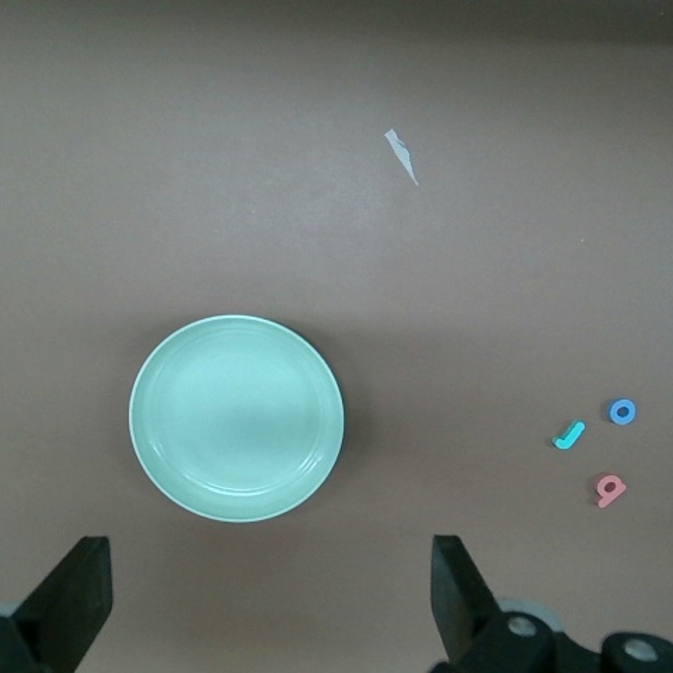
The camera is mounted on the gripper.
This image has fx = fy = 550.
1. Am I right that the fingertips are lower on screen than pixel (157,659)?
No
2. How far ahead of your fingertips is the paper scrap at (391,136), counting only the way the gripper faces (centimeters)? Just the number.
33.9
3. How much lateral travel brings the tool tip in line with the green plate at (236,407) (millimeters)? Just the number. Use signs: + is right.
-58
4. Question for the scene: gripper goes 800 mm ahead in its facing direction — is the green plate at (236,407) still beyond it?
No
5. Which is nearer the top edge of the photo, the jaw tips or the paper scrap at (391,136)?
The paper scrap at (391,136)
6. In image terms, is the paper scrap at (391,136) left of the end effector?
No
